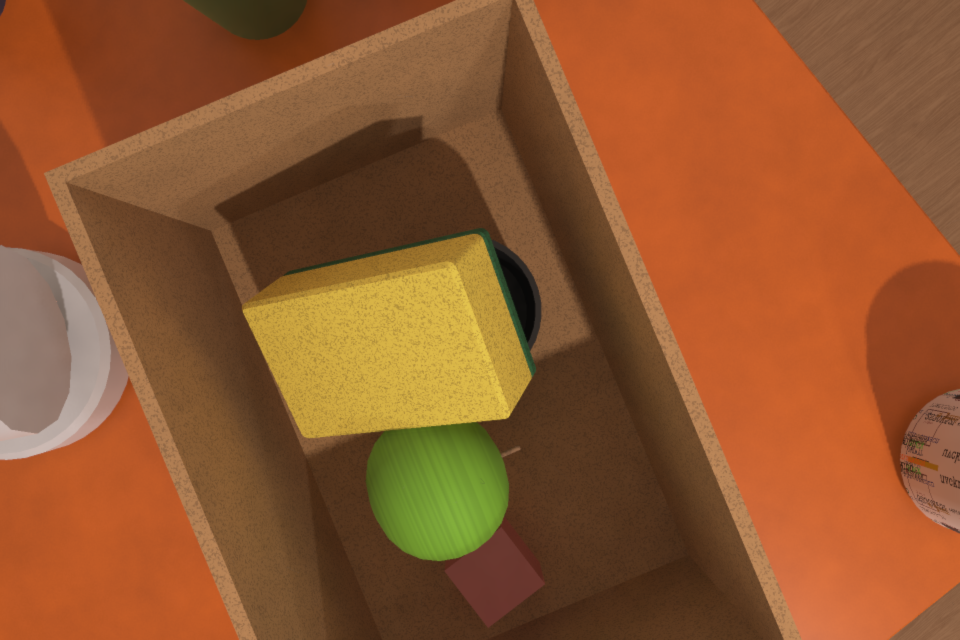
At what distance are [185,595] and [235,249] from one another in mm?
209

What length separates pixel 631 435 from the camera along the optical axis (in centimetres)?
47.6

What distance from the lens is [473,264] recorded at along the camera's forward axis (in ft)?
1.077

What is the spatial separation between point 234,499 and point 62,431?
0.162 m

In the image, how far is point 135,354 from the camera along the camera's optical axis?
12.15 inches

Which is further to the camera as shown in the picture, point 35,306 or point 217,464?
point 35,306

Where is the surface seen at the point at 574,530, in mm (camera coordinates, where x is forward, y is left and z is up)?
(475, -56, -125)

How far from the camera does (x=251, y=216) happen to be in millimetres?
476

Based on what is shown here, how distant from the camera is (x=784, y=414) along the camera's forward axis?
1.570 feet

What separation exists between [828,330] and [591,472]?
0.165 m

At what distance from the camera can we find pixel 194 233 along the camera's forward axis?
0.442m

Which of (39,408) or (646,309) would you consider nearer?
(646,309)

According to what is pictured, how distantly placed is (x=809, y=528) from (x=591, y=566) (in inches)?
5.22

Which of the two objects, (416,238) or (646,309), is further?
(416,238)

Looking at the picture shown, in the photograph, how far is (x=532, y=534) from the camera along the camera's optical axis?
0.475 meters

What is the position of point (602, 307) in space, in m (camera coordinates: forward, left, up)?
(0.410, -0.063, 0.006)

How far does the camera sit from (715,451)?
0.309 meters
